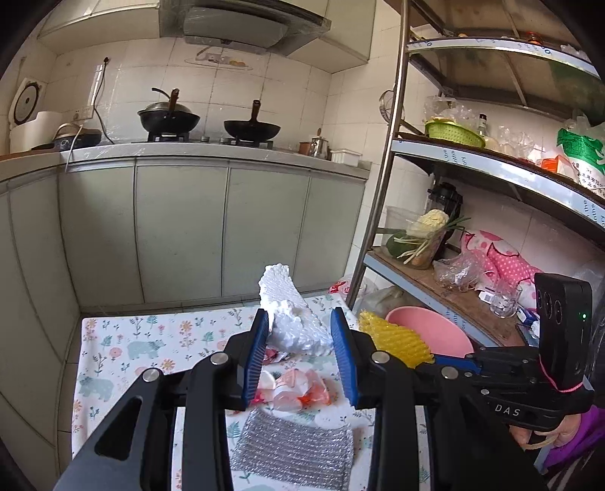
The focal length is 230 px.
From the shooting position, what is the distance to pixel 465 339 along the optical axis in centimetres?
40.8

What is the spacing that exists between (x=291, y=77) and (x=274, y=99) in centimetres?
22.0

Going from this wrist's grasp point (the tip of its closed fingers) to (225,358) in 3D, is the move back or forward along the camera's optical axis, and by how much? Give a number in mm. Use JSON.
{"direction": "back", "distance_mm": 52}

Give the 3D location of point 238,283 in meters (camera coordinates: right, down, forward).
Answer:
(-0.314, 0.132, 1.134)

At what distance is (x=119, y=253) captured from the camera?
764 mm

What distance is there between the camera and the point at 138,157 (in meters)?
0.664

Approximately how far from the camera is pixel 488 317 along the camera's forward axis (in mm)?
439

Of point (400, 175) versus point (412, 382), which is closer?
point (412, 382)

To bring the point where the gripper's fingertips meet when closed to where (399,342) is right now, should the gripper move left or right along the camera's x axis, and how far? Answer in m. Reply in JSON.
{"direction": "right", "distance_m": 0.076}

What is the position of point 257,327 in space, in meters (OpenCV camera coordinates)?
(-0.020, 0.033, 0.105)

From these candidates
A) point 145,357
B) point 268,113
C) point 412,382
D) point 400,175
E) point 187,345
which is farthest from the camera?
point 268,113

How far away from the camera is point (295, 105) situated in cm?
138.9

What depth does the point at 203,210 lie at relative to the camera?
2.943 feet

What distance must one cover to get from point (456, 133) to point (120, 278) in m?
1.361

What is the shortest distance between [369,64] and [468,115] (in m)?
1.088

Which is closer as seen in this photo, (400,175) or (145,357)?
(145,357)

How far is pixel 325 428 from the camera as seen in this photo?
229 millimetres

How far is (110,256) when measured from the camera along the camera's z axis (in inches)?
29.35

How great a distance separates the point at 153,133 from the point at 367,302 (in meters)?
1.183

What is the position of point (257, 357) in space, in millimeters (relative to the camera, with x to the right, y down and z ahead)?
(-18, 43, 91)

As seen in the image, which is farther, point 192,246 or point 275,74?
point 275,74

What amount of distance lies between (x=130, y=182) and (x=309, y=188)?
814 millimetres

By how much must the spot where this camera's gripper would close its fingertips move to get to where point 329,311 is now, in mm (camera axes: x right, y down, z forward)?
(58, 76, 334)

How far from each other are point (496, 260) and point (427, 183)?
0.489 metres

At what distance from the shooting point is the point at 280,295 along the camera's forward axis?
0.155m

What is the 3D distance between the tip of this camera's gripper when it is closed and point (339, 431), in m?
0.192

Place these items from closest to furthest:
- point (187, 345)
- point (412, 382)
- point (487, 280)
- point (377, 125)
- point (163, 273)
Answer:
point (412, 382)
point (187, 345)
point (487, 280)
point (163, 273)
point (377, 125)
